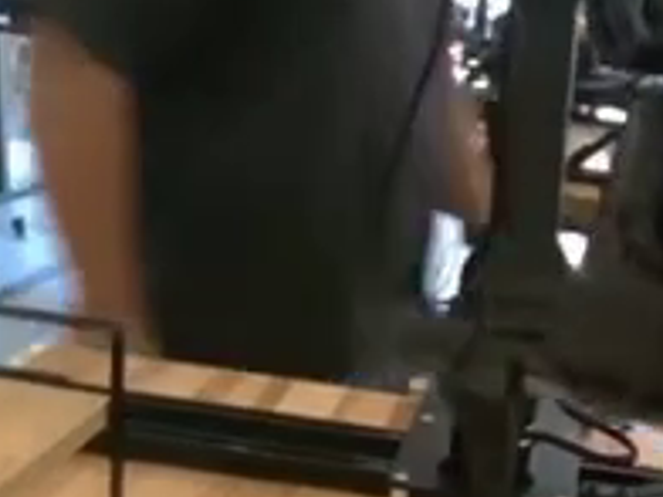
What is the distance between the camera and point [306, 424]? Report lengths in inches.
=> 32.2 in
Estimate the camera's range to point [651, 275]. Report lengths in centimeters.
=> 39.9 cm
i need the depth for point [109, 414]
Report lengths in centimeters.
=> 50.0 cm
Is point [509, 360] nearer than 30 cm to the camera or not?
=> no
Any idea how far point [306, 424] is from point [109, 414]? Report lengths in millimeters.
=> 333 mm
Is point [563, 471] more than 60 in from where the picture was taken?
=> no
